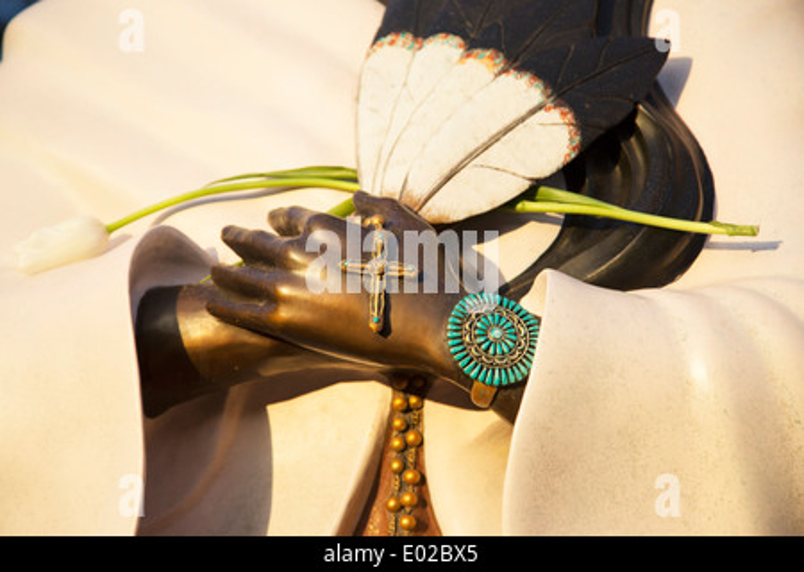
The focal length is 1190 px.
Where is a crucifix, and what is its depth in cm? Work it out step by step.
Position in the image: (377, 274)
Endpoints: (377, 217), (377, 331)
Size in pixels = 331 − 217 = 114 px
Real size ≈ 6.5 cm
Depth = focal length × real size / size in pixels = 1190 × 6.5 / 114 = 67.9 cm
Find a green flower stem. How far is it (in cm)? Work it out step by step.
Position in the image: (238, 188)
Endpoints: (106, 226), (354, 181)
Size in pixels = √((354 − 106)² + (226 − 181)²) = 252 px
Real size ≈ 16.8 cm
Depth = focal length × real size / size in pixels = 1190 × 16.8 / 252 = 79.3 cm
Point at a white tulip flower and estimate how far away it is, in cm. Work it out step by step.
Position in the image: (61, 243)
Endpoints: (16, 260), (108, 231)
Size in pixels = √((108 − 16)² + (260 − 231)²) = 96 px
Real size ≈ 5.9 cm
Depth = focal length × real size / size in pixels = 1190 × 5.9 / 96 = 73.1 cm
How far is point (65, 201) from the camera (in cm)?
82.7
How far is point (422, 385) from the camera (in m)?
0.721
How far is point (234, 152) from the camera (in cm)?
84.6
